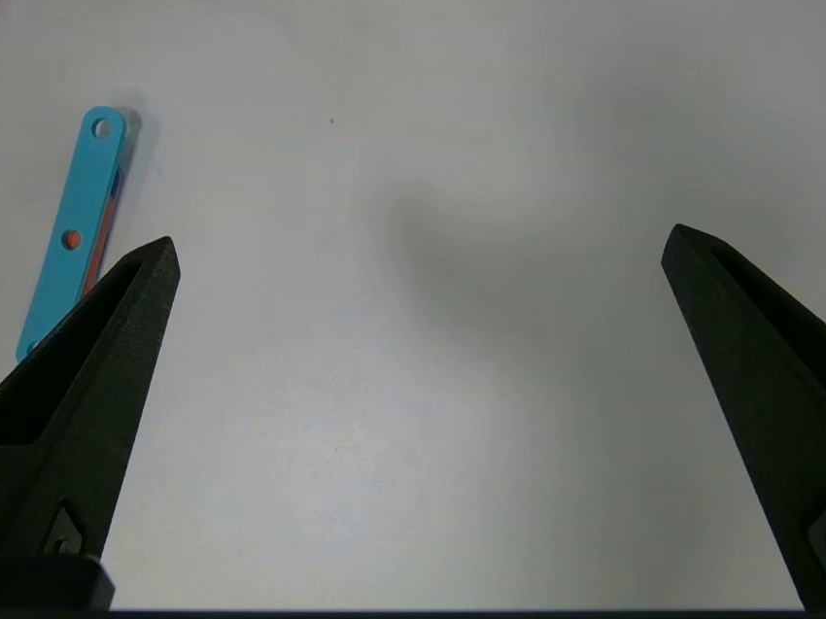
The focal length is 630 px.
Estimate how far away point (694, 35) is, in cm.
25.0
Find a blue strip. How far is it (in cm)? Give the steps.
Position in the image: (98, 158)
Opposite edges: (51, 230), (96, 243)
Apparent size = sqrt((96 - 51)^2 + (243 - 230)^2) = 47 px
Actual size: about 2.1 cm
Depth = focal length * actual size / apparent size = 630 * 2.1 / 47 = 28.1 cm
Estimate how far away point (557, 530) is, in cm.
24.2
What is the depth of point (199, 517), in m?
0.265
